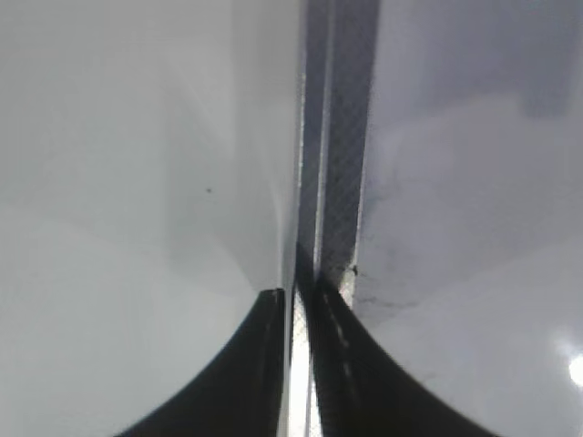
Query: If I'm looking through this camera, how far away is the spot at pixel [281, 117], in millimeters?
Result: Around 106 mm
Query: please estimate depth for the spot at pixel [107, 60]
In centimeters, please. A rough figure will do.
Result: Around 10 cm
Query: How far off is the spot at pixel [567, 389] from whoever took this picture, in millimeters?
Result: Around 133 mm
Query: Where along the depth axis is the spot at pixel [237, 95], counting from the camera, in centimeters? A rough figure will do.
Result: Around 11 cm
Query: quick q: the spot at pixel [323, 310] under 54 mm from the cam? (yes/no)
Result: No
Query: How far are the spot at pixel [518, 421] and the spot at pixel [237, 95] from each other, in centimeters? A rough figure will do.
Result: Around 13 cm
